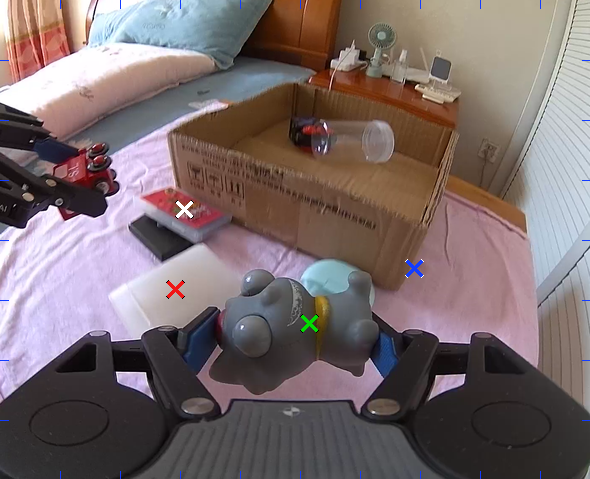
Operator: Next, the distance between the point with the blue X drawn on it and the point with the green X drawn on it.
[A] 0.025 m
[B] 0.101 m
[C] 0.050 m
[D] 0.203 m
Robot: [D]
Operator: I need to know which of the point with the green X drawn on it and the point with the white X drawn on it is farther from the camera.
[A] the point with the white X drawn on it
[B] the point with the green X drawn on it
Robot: [A]
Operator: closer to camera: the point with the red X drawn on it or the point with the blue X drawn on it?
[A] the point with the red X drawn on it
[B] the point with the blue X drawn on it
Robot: [A]
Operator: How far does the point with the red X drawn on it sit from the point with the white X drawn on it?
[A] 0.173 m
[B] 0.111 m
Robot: [B]
